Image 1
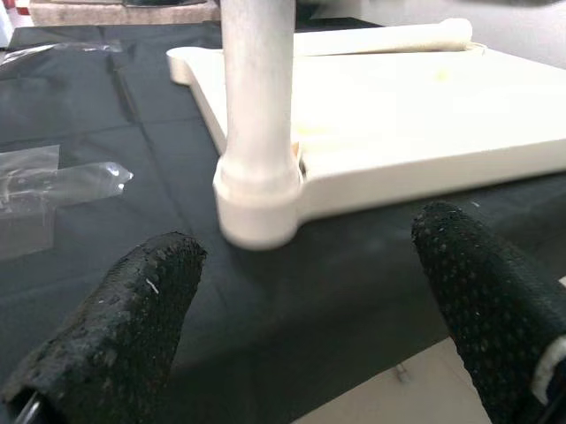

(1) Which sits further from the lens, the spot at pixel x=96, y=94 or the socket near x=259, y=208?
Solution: spot at pixel x=96, y=94
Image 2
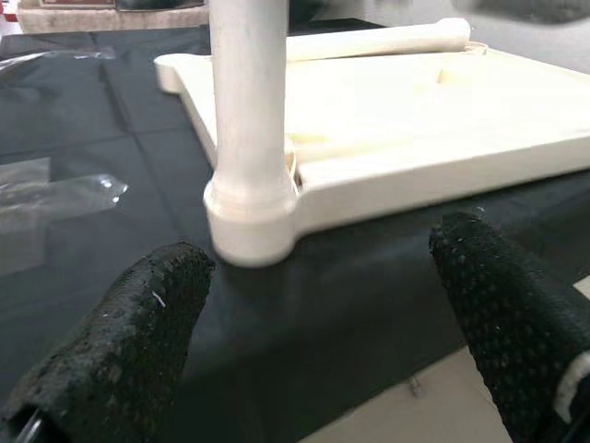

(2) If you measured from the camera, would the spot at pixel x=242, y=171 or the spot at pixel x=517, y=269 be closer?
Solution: spot at pixel x=517, y=269
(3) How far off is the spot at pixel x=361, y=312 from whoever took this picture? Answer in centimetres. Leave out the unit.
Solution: 21.5
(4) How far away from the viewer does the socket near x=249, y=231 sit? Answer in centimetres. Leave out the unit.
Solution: 20.8
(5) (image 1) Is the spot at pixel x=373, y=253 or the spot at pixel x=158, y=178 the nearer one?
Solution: spot at pixel x=373, y=253
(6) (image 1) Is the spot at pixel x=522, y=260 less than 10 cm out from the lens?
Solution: Yes
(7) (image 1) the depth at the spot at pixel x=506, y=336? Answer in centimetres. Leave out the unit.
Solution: 6.4
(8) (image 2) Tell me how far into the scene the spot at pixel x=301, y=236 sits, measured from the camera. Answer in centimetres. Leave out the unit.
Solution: 24.6
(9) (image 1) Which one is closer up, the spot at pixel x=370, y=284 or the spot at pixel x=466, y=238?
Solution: spot at pixel x=466, y=238
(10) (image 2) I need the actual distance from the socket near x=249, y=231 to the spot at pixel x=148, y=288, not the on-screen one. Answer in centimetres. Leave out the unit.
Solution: 13.6
